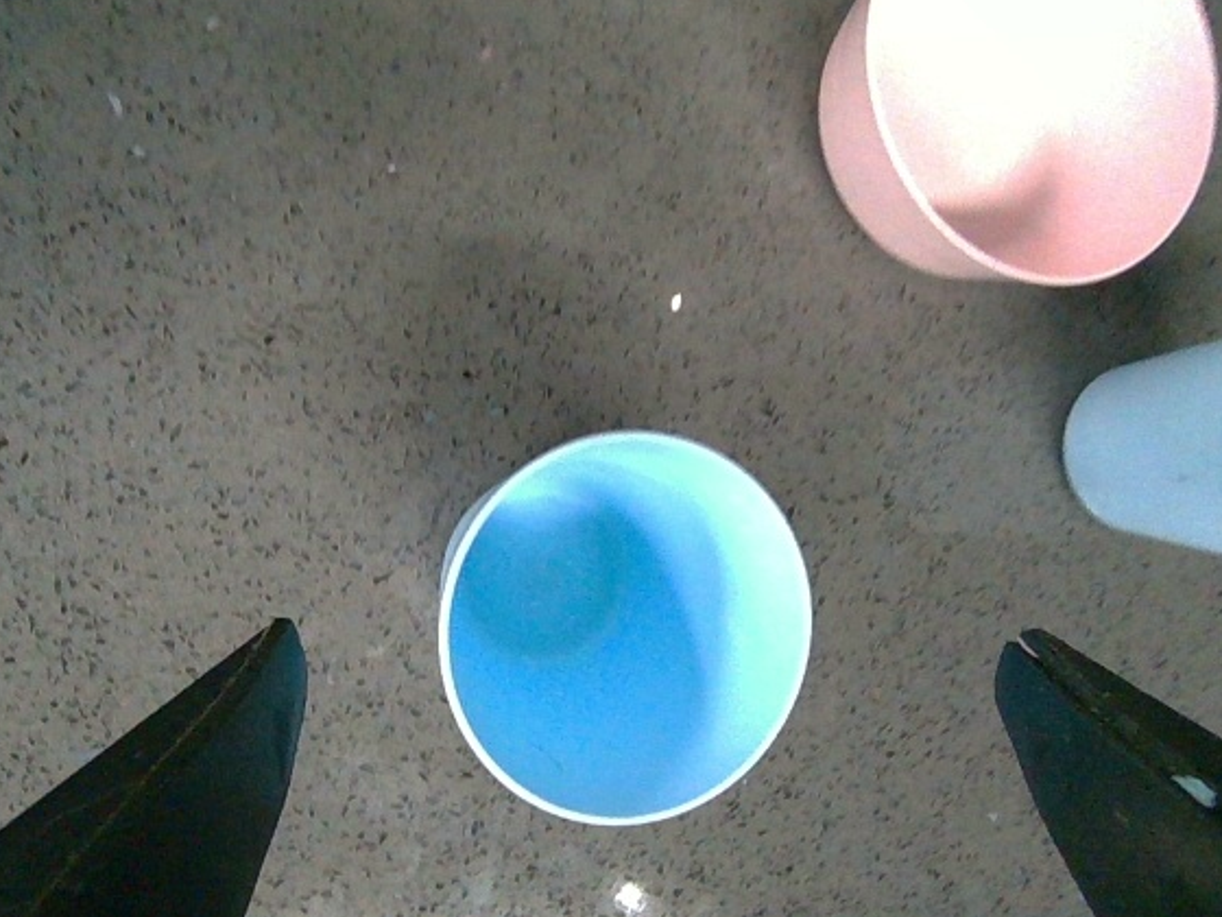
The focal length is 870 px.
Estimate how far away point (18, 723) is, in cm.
21.5
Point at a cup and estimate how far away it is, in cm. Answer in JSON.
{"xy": [1020, 84], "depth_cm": 28.1}
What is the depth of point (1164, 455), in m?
0.247
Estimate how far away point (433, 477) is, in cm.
24.2
